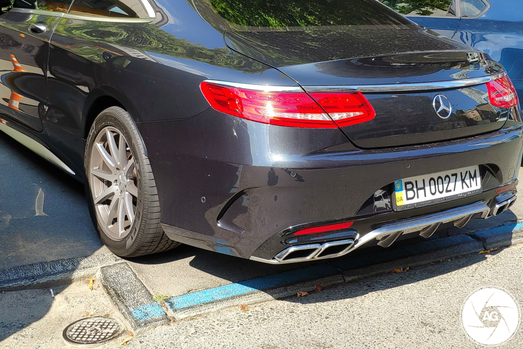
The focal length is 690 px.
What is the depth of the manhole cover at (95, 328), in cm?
274.8
